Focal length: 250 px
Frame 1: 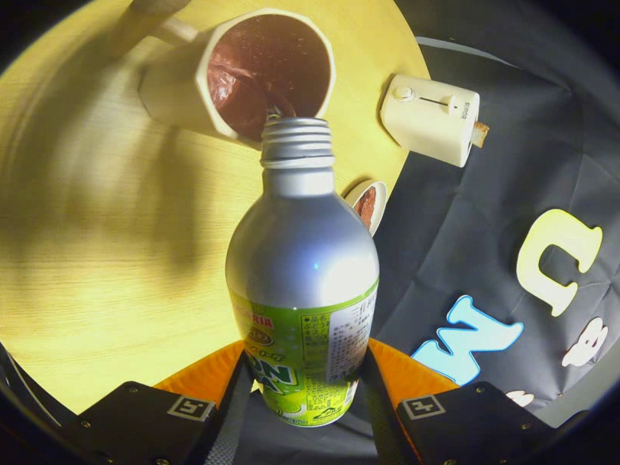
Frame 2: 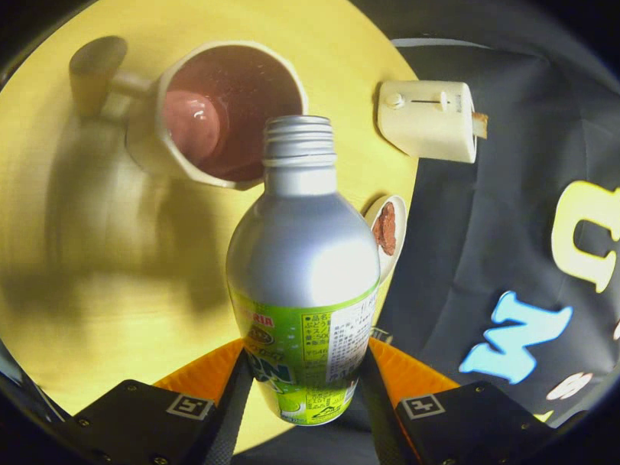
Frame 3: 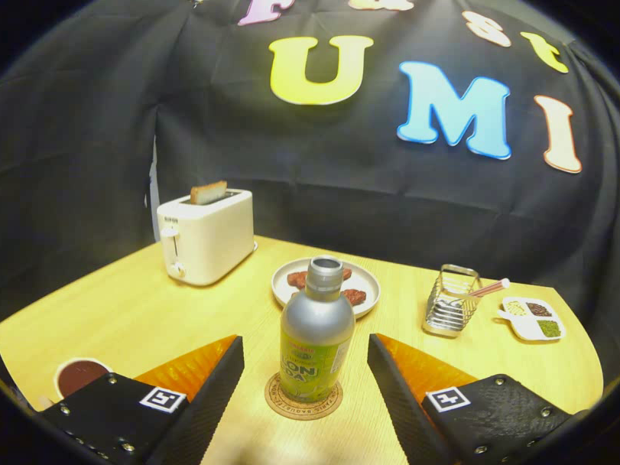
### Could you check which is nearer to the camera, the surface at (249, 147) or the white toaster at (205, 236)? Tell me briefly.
Going with the white toaster at (205, 236).

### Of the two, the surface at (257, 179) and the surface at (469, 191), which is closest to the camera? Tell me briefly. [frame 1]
The nearer one is the surface at (257, 179).

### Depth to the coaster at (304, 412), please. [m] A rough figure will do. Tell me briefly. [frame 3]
Approximately 0.20 m.

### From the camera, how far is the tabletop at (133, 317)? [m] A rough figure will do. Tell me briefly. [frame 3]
0.34 m, roughly.

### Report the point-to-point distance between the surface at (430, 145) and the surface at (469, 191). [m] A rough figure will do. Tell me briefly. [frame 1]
roughly 0.27 m

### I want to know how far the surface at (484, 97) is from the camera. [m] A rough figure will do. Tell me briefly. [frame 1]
Its depth is about 0.54 m.

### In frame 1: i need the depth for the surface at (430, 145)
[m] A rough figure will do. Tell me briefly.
I'd say 0.44 m.

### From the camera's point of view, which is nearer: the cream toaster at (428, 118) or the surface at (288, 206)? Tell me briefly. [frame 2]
The closer one is the surface at (288, 206).

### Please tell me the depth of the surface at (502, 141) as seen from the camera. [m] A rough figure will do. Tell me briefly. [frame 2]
Depth: 0.51 m.

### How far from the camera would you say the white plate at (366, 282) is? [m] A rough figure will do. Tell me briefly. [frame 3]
Maybe 0.46 m.

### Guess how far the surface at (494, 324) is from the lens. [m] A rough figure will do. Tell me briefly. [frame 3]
Somewhere near 0.34 m.

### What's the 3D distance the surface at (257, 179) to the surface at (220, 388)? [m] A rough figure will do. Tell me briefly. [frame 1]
approx 0.27 m

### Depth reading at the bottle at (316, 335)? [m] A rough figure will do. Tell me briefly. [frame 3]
It's roughly 0.16 m from the lens.

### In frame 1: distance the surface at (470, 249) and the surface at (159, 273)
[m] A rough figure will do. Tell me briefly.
Best guess: 0.72 m.

